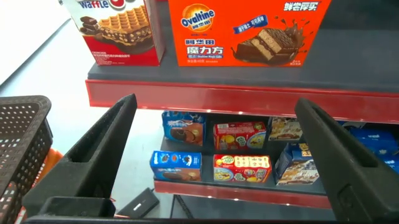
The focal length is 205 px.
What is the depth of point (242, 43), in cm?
23.6
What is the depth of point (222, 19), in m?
0.219
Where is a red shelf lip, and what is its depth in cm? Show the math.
Position in the image: (250, 99)
Endpoints: (241, 114), (243, 85)
Size in the image = sqrt((243 - 241)**2 + (114 - 85)**2) = 29 px
True size ~ 3.7 cm
Depth = focal length * true size / size in the image = 205 * 3.7 / 29 = 26.2 cm
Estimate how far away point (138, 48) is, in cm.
24.1
